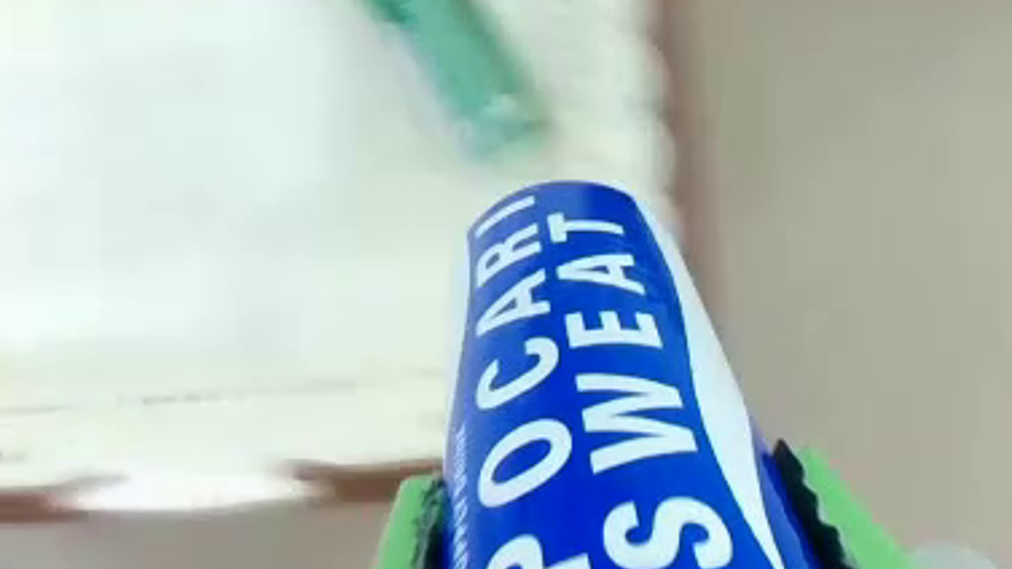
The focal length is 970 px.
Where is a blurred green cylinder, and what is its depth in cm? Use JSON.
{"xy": [441, 30], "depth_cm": 46.0}
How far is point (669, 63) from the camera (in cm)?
33.3
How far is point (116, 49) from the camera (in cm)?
47.9
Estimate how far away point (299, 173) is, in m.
0.50
